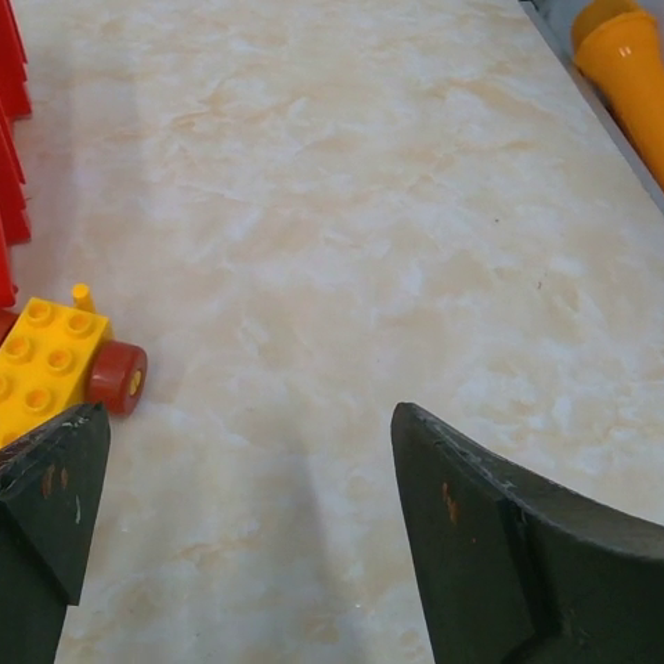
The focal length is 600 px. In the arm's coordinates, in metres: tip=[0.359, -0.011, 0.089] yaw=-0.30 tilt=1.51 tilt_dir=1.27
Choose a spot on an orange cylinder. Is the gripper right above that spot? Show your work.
Orange cylinder: pixel (613, 33)
Where the gripper would land: (241, 523)
Offset right in the image ≈ 0.232 m
Offset up in the image ≈ 0.309 m
Image right, in the arm's axes = (cos(yaw), sin(yaw)) = (cos(-0.30), sin(-0.30)) = (0.955, -0.296)
Image up, in the arm's axes = (-sin(yaw), cos(yaw)) = (0.296, 0.955)
Move = offset right × image right + offset up × image up = 0.232 × (0.955, -0.296) + 0.309 × (0.296, 0.955) = (0.313, 0.226) m
New position = tip + move = (0.359, -0.011) + (0.313, 0.226) = (0.672, 0.215) m
Length of the move = √(0.313² + 0.226²) = 0.386 m
Lined up (within 0.02 m)? 0.386 ≥ 0.02, so no
